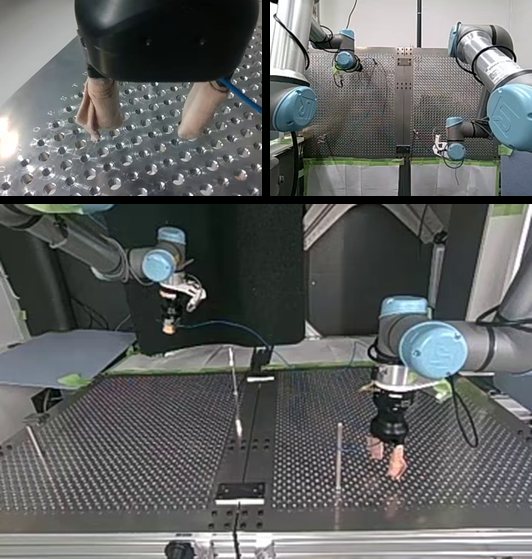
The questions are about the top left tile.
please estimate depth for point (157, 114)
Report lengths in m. 0.219 metres
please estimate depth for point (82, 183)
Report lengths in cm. 17.6 centimetres
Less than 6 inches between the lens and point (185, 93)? No
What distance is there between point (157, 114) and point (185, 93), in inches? 1.5 inches
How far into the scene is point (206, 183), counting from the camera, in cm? 17.1 centimetres
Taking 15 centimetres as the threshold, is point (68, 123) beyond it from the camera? Yes
